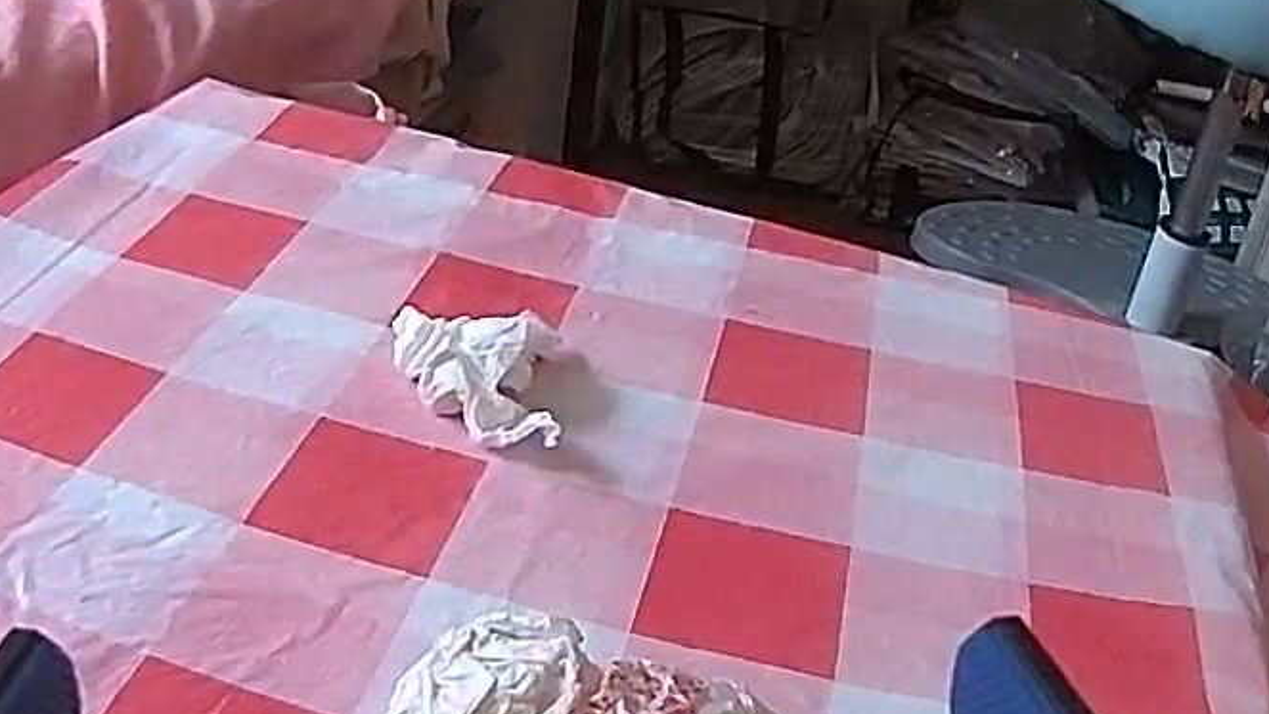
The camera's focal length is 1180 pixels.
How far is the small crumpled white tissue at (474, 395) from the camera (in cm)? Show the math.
Real span ~ 4.1 cm
Edges: (474, 318), (474, 441)
Apparent span = 441 - 318 = 123 px
Distance = focal length * real span / apparent span = 1180 * 4.1 / 123 = 39.3 cm
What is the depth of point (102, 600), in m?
0.30
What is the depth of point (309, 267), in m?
0.45
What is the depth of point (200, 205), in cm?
48.0
